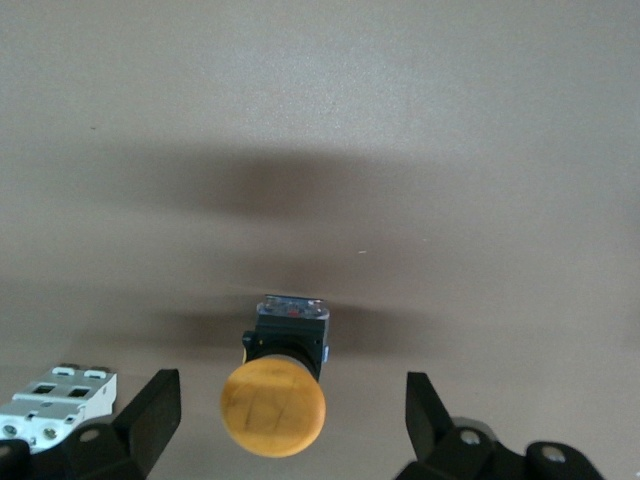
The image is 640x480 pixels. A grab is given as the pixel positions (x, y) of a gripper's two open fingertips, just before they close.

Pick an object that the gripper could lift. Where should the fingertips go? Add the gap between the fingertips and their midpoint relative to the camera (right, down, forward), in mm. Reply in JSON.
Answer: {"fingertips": [[204, 358], [349, 376]], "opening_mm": 61, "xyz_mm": [-19, 53, 163]}

